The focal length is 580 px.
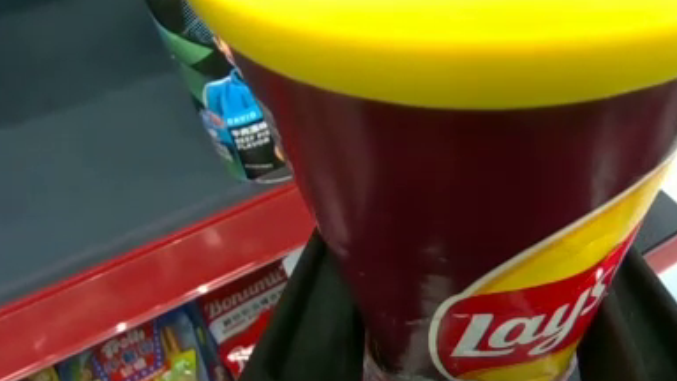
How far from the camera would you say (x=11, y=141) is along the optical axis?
15.65 inches

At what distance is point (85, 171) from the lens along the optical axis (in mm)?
364

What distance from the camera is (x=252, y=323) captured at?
2.336ft

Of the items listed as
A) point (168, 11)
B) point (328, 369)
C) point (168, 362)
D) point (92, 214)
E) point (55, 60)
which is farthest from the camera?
point (168, 362)

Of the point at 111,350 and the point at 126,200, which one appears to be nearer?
the point at 126,200

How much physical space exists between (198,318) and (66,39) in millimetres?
383

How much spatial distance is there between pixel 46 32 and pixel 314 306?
1.564 ft

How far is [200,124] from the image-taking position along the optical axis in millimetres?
380

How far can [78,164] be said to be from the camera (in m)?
0.37

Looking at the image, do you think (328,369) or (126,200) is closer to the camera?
(328,369)

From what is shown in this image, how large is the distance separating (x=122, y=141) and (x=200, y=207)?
86mm

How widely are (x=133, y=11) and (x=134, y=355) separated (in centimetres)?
40.5

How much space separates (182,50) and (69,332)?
15.5 cm

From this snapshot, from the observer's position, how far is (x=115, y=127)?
39.0 centimetres

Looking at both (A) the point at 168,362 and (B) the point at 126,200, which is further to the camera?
(A) the point at 168,362

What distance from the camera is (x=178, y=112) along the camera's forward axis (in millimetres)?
392

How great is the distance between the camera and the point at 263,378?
3.14 inches

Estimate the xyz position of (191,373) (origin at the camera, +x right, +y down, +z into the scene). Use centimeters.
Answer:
(-16.7, 21.3, 68.5)

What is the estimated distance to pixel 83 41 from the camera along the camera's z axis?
473 millimetres

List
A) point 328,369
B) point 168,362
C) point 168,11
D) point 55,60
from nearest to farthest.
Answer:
point 328,369, point 168,11, point 55,60, point 168,362

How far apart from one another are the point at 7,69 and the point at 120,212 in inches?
7.92

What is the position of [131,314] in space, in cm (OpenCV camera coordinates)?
(-10.8, 6.7, 32.1)

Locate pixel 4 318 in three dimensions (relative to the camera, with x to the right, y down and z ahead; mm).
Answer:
(-160, 63, 301)
